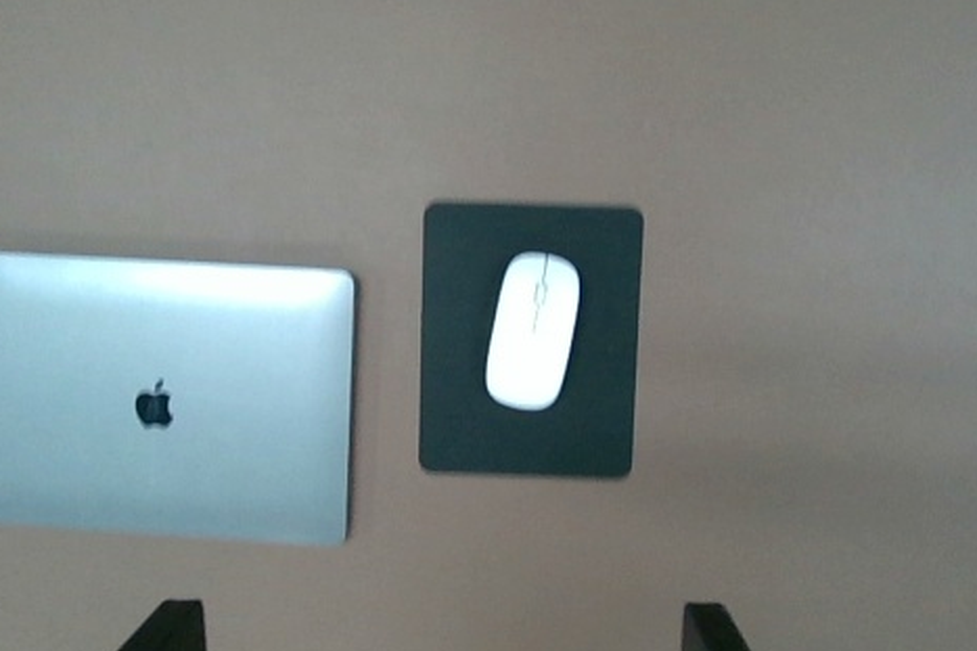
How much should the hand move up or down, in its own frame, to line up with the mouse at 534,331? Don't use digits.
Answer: up three centimetres
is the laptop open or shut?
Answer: shut
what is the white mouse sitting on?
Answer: it's on a dark mouse pad.
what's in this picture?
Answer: a silver apple laptop and a white mouse on a dark mouse pad, all sitting on a plain brownish surface.
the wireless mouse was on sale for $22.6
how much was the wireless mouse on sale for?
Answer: $22.6
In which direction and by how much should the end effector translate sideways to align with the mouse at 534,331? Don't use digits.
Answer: right four centimetres
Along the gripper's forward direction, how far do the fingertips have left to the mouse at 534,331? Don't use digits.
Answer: forty-four centimetres
